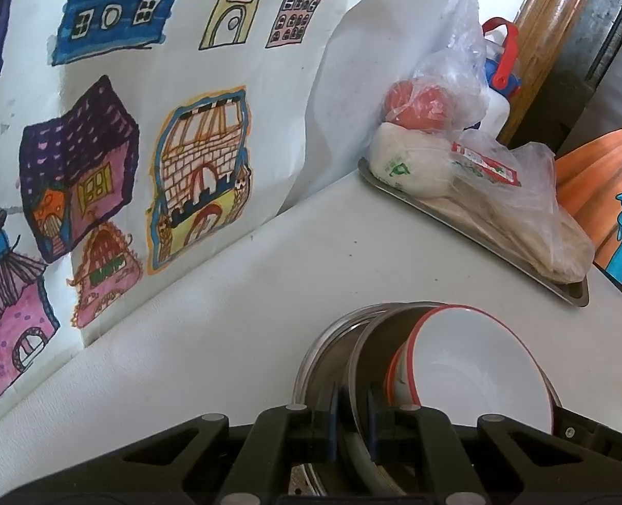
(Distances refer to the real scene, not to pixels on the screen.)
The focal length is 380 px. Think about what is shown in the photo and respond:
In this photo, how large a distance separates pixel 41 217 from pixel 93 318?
0.259ft

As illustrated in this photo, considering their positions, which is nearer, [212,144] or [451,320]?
[451,320]

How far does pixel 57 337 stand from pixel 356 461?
0.161m

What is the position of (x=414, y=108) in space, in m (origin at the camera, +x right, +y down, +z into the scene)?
(0.107, -0.158, 0.384)

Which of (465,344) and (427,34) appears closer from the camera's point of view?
(465,344)

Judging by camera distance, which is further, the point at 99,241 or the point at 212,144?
the point at 212,144

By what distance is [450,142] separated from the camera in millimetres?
390

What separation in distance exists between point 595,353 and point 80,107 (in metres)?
0.458

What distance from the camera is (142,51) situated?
0.434 feet

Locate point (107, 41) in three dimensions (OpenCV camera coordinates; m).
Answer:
(-0.078, -0.081, 0.113)

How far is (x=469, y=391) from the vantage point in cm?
17.2

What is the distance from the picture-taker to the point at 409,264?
1.081ft

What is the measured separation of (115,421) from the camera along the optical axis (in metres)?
0.163

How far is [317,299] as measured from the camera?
0.874 feet

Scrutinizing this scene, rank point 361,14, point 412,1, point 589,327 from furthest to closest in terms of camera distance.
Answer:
point 589,327 > point 412,1 > point 361,14

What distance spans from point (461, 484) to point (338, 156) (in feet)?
1.186

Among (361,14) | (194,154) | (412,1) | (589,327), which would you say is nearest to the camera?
(194,154)

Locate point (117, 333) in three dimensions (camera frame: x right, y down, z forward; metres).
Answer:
(-0.114, 0.044, 0.201)

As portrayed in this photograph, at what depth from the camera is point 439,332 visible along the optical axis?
0.173 meters

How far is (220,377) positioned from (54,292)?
10.1 cm

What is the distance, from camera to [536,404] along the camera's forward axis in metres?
0.158

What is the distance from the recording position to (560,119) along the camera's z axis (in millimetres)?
622

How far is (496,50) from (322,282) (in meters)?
0.364
